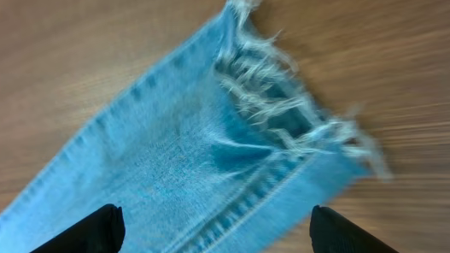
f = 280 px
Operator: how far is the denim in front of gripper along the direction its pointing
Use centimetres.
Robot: 8.7 cm
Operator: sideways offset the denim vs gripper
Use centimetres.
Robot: 0.2 cm left
